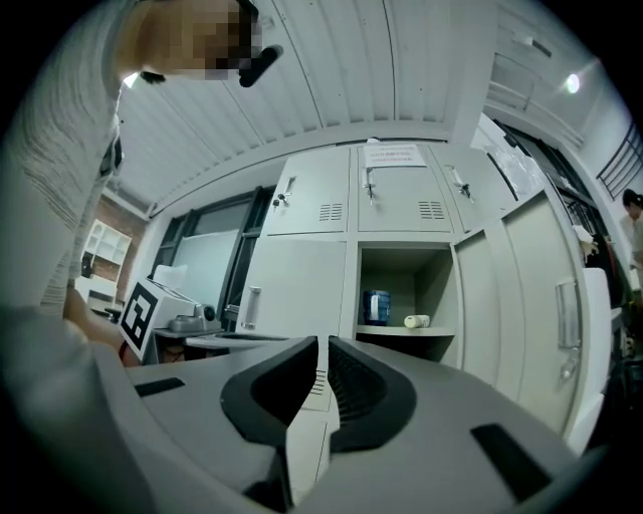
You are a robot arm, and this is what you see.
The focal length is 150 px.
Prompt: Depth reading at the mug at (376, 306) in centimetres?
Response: 37.2 cm

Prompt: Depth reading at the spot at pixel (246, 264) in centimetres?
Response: 145.9 cm

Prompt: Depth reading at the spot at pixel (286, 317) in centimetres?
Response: 34.0 cm

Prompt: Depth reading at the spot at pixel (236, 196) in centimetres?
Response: 196.7 cm

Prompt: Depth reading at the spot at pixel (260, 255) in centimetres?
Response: 40.5 cm

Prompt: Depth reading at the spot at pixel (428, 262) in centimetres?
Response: 51.4 cm

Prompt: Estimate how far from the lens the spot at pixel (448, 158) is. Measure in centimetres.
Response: 40.1 cm

